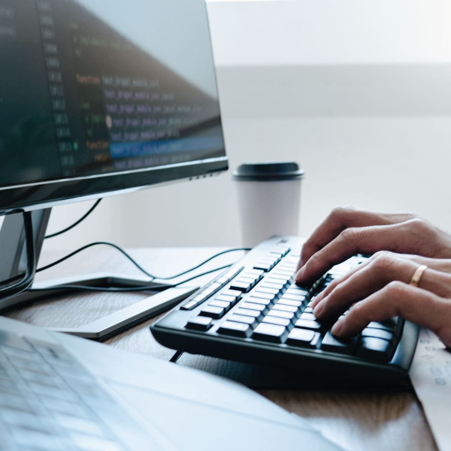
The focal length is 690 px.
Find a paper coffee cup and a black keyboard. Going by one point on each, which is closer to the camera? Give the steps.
Paper coffee cup: at (268, 199), depth ≈ 87.5 cm
Black keyboard: at (282, 321), depth ≈ 50.0 cm
Comparison: 50.0 < 87.5
Answer: black keyboard
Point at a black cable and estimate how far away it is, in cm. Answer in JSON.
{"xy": [135, 263], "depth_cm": 74.1}
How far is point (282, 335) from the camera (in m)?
0.486
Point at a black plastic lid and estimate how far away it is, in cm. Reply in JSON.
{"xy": [268, 171], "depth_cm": 86.3}
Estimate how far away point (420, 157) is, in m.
1.184
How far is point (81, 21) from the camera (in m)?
0.604
